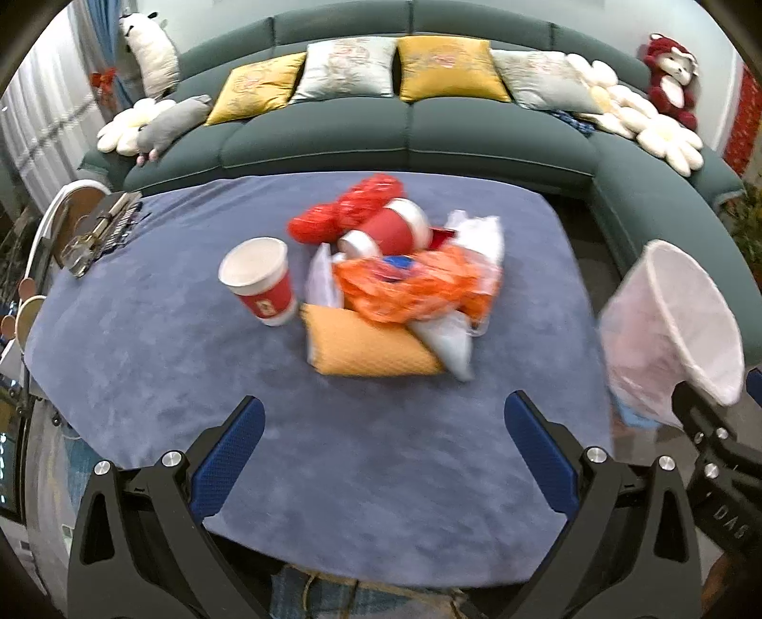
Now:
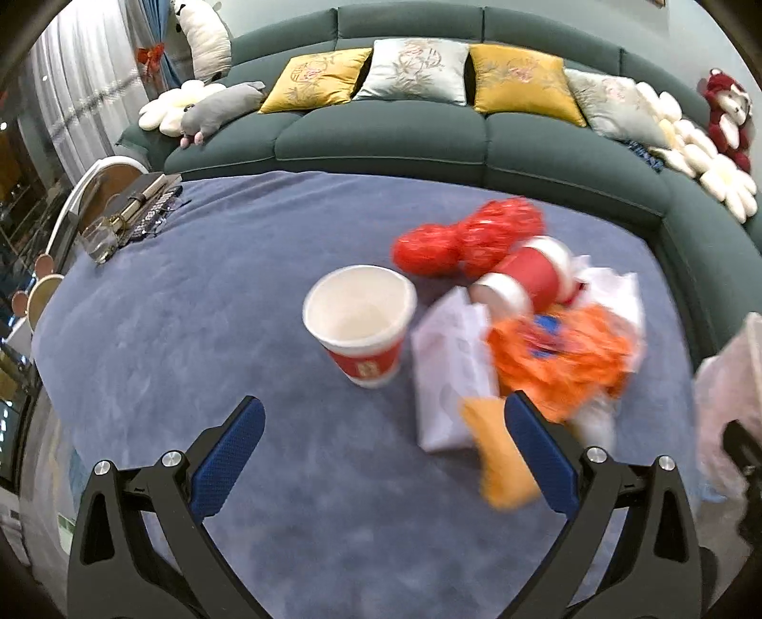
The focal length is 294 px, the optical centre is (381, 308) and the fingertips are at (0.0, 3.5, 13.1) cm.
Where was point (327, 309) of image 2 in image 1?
[233, 267]
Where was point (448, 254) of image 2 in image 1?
[327, 224]
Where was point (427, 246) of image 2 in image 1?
[312, 220]
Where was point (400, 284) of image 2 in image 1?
[278, 244]
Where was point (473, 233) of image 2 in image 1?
[344, 205]
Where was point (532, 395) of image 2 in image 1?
[364, 306]
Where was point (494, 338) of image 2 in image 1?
[337, 271]
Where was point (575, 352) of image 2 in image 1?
[418, 279]
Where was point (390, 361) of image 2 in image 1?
[283, 302]
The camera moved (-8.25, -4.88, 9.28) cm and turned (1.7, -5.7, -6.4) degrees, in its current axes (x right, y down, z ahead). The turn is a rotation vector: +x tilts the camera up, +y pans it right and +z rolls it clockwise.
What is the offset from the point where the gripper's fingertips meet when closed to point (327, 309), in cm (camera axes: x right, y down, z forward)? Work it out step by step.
Match in image 1: (233, 267)
Lens distortion: too large to triangulate
Depth by eye ≈ 19.2 cm
Right of the camera = (x - centre x) × depth / focal length = (327 - 381) × 19.2 / 294 = -3.5 cm
Down from the camera = (y - centre y) × depth / focal length = (309 - 308) × 19.2 / 294 = 0.1 cm
From the fingertips = (right, down, depth) - fingertips = (-3.5, 0.1, 19.2) - (0.0, 3.5, 13.1) = (-3.5, -3.4, 6.1) cm
Would closing now pinch that exact spot? no
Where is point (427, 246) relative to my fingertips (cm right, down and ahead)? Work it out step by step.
Match in image 1: (312, 220)
Lens distortion: too large to triangulate
Depth by eye ≈ 26.7 cm
Right of the camera = (x - centre x) × depth / focal length = (427 - 381) × 26.7 / 294 = 4.2 cm
Down from the camera = (y - centre y) × depth / focal length = (246 - 308) × 26.7 / 294 = -5.6 cm
From the fingertips = (right, down, depth) - fingertips = (4.2, -5.6, 26.7) - (0.0, 3.5, 13.1) = (4.2, -9.1, 13.6) cm
Would closing now pinch that exact spot? no
